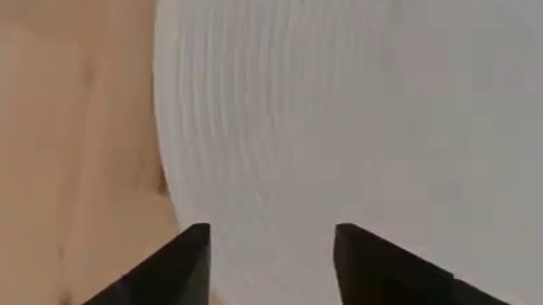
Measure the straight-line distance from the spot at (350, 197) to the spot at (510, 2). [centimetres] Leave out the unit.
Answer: 10.1
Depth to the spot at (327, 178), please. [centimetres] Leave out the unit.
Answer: 18.3
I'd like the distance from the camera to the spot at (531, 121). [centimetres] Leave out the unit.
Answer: 19.6
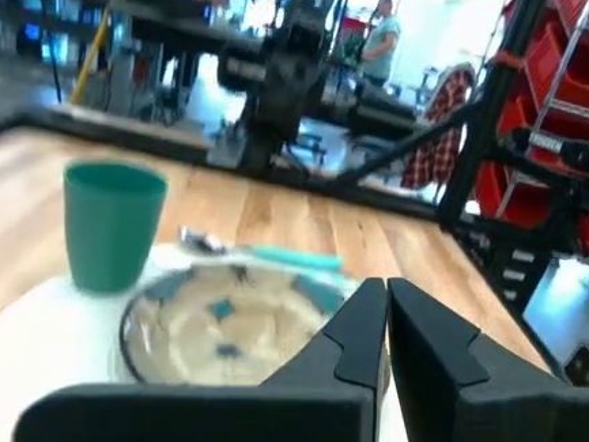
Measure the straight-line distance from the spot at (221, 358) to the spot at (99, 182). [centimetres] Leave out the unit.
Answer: 18.2
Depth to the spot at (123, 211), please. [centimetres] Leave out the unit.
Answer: 36.6
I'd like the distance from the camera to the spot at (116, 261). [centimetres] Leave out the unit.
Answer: 38.9
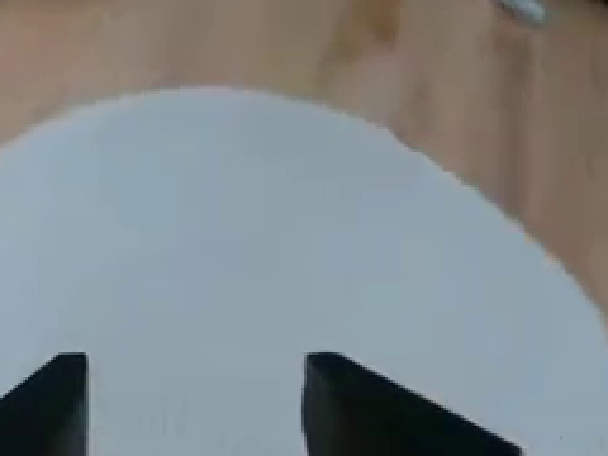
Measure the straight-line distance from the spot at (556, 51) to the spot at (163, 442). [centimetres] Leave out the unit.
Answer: 41.7
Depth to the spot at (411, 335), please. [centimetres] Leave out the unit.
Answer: 41.5
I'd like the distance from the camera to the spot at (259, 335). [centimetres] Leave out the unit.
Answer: 38.1
